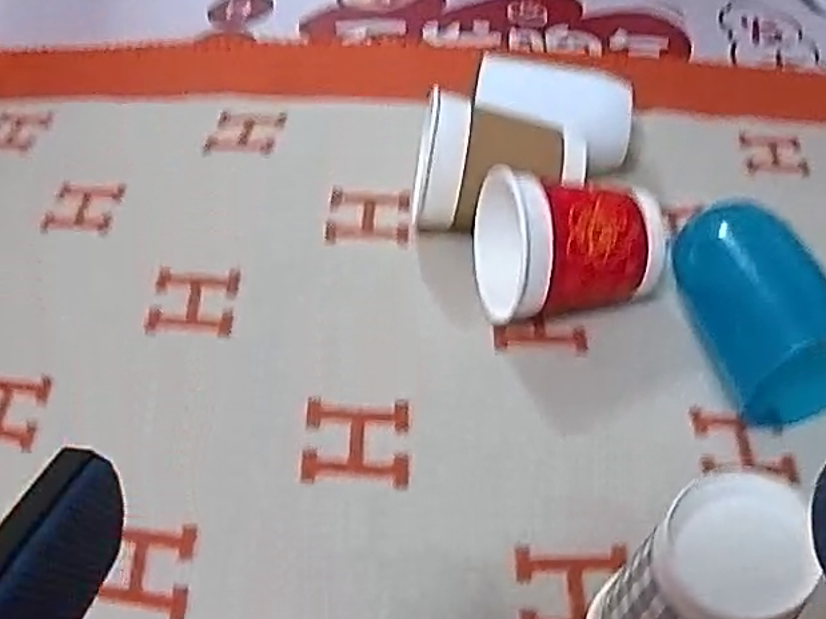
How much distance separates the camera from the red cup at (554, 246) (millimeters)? Close to 365 mm.
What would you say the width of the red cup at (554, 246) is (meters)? Somewhere near 0.060 m.
